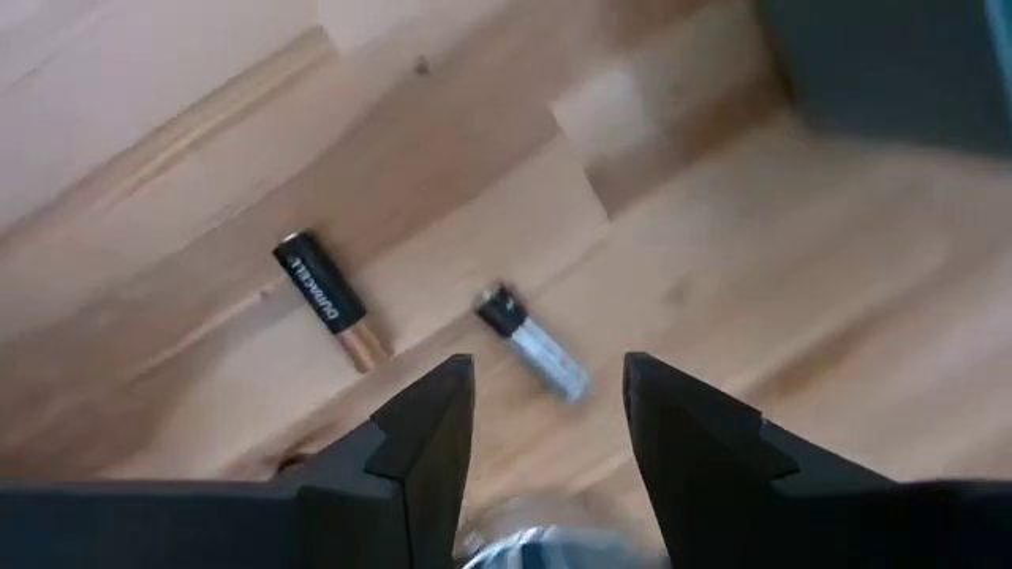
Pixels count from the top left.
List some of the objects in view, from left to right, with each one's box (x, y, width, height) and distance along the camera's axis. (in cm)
black and copper battery: [274, 231, 115, 142], 16.3 cm
clear shiny round object: [457, 495, 210, 74], 19.8 cm
silver and black battery: [474, 284, 116, 119], 17.9 cm
dark gray box: [759, 0, 253, 155], 12.1 cm

